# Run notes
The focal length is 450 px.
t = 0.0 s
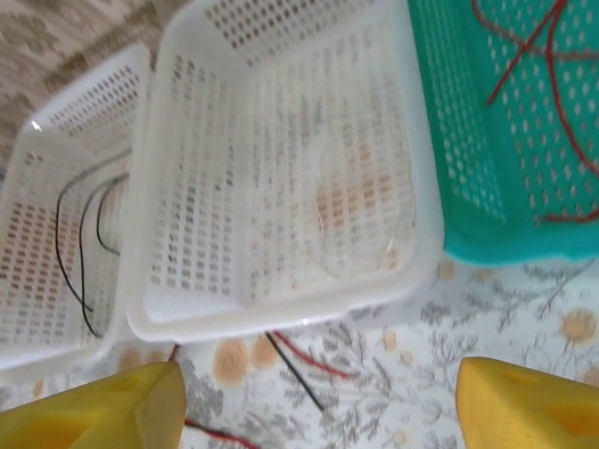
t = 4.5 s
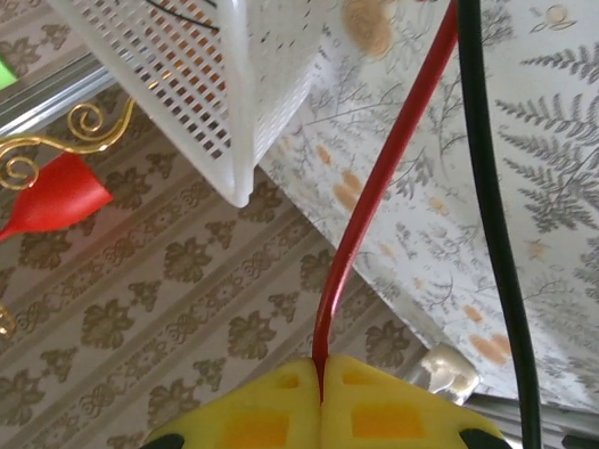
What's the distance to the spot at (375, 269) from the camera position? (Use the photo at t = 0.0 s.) It's about 35.9 cm away.
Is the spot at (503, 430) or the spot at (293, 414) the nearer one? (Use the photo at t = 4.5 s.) The spot at (293, 414) is closer to the camera.
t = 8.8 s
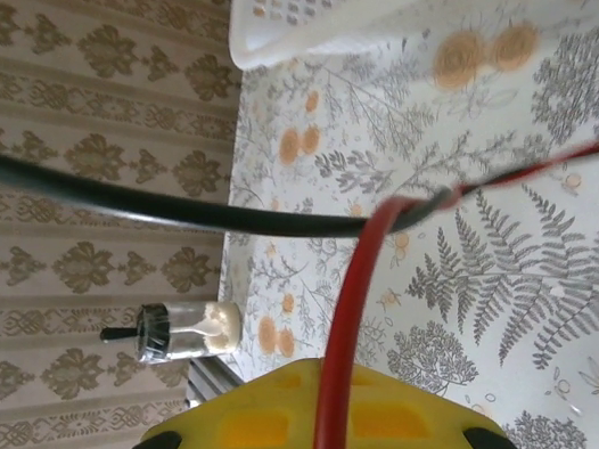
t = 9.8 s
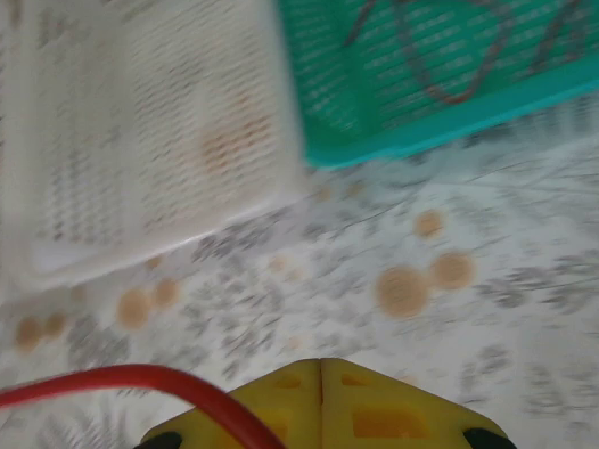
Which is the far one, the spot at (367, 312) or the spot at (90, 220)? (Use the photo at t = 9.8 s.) Looks like the spot at (90, 220).
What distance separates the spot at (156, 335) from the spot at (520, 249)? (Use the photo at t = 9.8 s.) approx 32.0 cm
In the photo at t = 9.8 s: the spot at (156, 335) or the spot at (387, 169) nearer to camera The spot at (387, 169) is in front.
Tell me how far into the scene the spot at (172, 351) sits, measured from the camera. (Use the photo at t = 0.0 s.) Around 46.5 cm.
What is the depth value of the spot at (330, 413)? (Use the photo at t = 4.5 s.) I'd estimate 6.9 cm.
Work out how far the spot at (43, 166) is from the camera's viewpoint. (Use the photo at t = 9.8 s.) The spot at (43, 166) sits about 39.9 cm away.
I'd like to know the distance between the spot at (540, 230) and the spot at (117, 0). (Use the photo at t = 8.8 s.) About 57.8 cm, straight-line.
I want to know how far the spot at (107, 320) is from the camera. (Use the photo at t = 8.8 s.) 61.1 cm from the camera.
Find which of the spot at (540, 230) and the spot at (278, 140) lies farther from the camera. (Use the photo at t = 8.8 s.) The spot at (278, 140).
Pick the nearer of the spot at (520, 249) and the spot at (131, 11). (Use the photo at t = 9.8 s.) The spot at (520, 249) is nearer.
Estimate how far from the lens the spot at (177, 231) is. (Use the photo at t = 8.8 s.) 64.7 cm or so.
